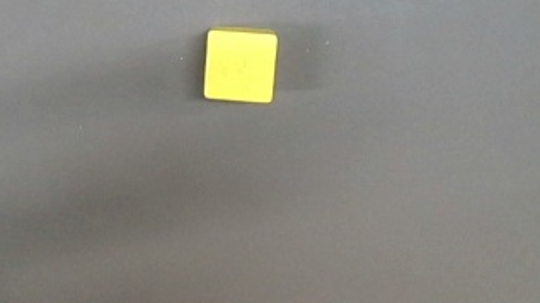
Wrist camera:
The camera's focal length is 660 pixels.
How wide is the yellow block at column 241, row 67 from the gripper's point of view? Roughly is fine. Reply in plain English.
The true width of the yellow block at column 241, row 67 is 2in.
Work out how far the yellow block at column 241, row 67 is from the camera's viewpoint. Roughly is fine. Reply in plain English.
Measured from the camera, the yellow block at column 241, row 67 is 19in away.
